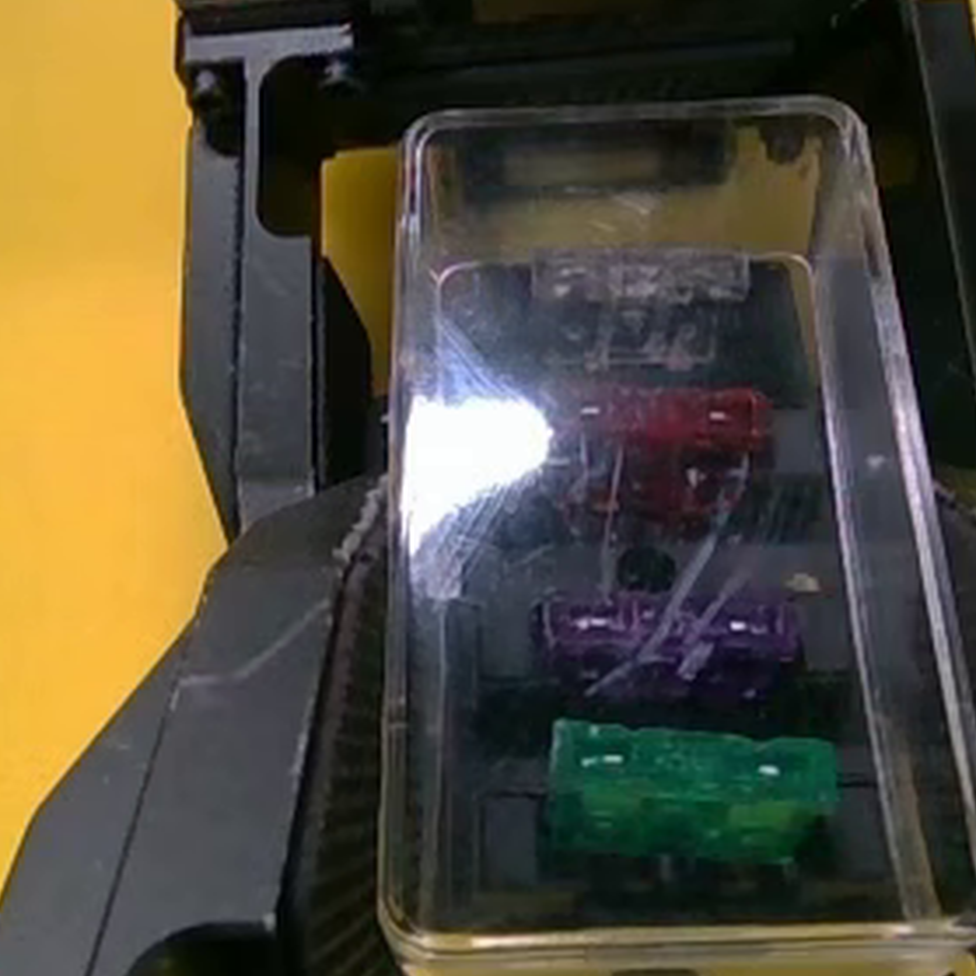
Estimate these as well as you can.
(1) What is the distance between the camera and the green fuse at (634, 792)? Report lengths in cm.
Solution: 8.3 cm.
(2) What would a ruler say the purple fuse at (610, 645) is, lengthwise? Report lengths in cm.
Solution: 1.7 cm.
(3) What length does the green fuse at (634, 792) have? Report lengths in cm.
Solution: 1.7 cm.
